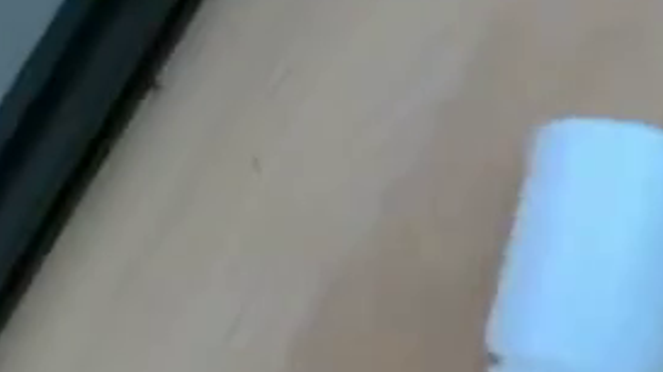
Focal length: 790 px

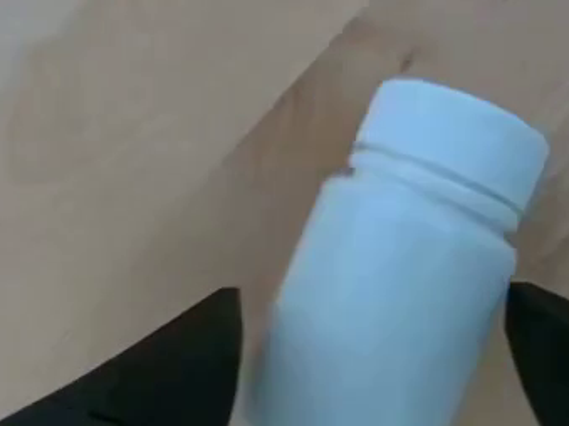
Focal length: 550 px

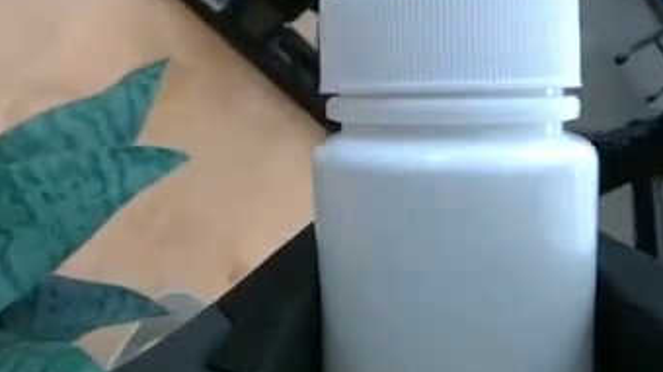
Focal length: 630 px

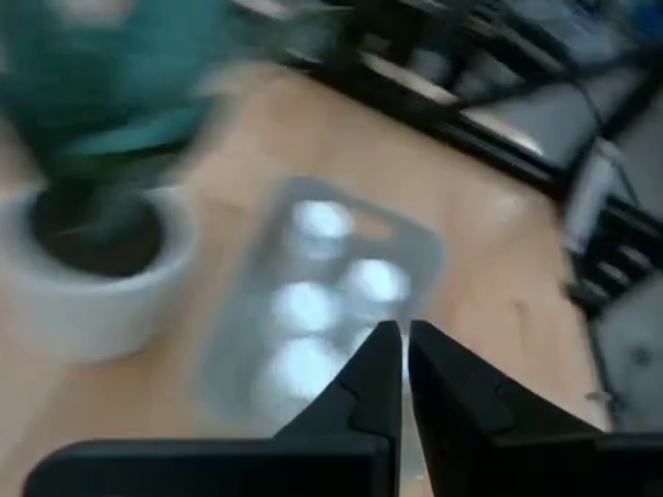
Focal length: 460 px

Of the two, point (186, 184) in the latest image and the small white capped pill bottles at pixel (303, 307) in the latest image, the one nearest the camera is the small white capped pill bottles at pixel (303, 307) in the latest image.
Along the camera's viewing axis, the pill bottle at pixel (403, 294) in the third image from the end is 9.0 centimetres out.
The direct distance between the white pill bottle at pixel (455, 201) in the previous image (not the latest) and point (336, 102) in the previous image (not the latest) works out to 2.2 centimetres.
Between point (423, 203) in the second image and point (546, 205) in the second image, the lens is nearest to point (423, 203) in the second image.
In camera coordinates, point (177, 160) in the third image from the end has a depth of 12.7 centimetres.
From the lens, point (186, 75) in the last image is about 20.2 centimetres away.
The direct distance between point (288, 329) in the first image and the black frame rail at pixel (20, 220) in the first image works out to 6.5 centimetres.
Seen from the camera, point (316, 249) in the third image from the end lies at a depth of 9.8 centimetres.
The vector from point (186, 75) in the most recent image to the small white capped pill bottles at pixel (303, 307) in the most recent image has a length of 14.0 centimetres.
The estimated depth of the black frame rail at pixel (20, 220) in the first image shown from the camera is 18.2 centimetres.
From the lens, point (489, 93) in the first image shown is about 19.0 centimetres away.
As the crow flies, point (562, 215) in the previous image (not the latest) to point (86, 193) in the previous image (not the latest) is 18.3 centimetres.
